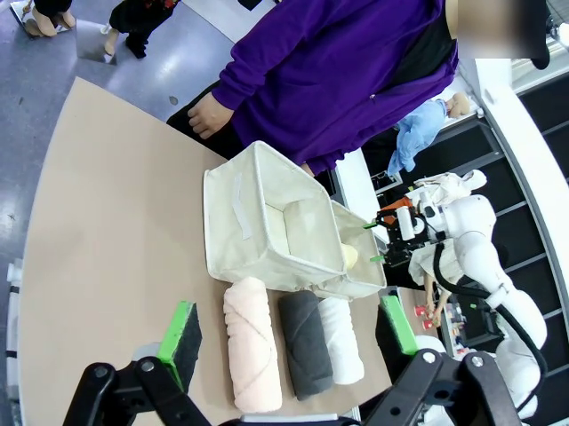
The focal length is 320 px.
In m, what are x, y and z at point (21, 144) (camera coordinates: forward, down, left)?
(0.966, -0.299, 1.058)

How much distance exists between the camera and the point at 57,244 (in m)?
0.319

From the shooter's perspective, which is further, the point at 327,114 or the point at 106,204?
the point at 327,114

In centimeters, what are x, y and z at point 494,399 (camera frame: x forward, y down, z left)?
(6.9, 5.3, -6.2)

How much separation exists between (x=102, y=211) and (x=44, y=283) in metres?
0.135

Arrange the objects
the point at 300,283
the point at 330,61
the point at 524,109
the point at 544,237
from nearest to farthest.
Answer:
the point at 330,61, the point at 300,283, the point at 544,237, the point at 524,109

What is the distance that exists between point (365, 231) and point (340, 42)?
0.626 meters

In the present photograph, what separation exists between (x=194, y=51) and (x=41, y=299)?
2.464 m

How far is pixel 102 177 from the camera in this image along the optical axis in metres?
0.411

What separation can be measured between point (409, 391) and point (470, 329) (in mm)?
4587

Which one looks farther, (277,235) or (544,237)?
(544,237)

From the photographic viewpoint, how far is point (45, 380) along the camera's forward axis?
0.243 metres

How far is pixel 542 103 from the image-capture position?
345.8 centimetres

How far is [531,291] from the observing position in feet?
10.529

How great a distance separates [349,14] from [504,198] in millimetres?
4448

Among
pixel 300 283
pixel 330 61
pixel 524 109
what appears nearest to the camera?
pixel 330 61

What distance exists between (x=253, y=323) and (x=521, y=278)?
4.313m

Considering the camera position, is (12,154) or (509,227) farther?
(509,227)

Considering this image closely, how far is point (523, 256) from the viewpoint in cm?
342.1

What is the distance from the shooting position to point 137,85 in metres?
1.628

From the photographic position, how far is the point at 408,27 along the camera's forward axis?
1.591 feet

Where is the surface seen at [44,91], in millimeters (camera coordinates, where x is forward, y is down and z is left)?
(1102, -579, 1094)

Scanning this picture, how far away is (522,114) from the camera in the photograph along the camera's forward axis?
11.915ft
